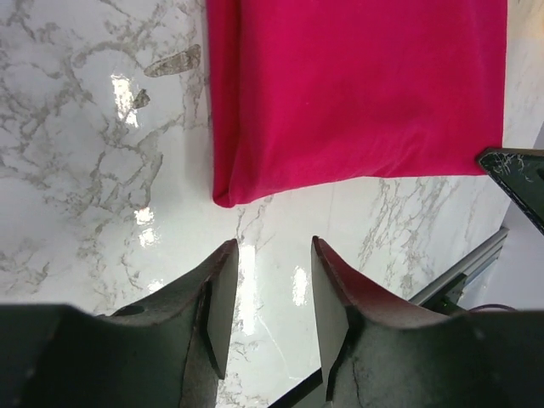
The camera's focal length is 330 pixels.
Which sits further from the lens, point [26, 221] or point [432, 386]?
Point [26, 221]
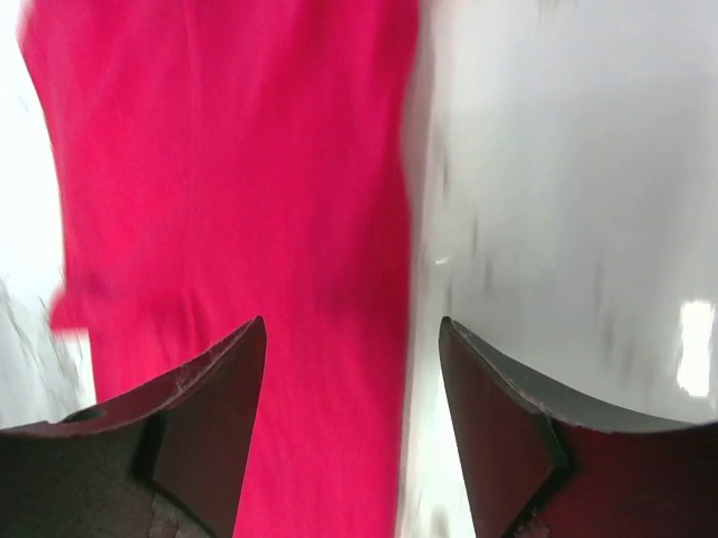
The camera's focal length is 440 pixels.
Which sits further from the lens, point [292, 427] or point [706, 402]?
Point [292, 427]
